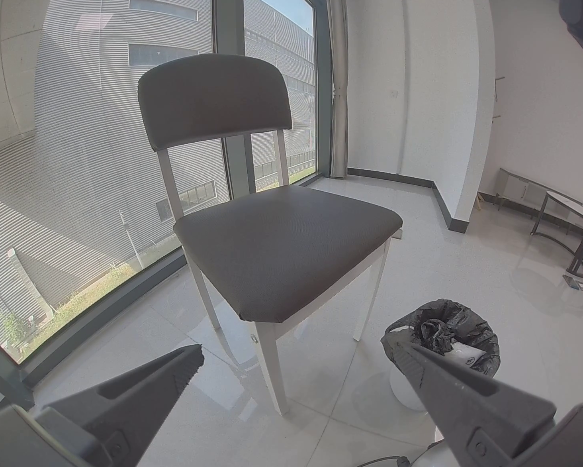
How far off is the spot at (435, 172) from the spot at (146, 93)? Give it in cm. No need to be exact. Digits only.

275

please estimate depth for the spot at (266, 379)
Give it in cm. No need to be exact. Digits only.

32

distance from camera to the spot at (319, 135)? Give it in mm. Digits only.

2301

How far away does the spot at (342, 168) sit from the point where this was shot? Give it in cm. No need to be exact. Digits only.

236

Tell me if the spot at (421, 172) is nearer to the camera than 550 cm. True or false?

True.

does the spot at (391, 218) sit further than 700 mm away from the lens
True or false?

False.

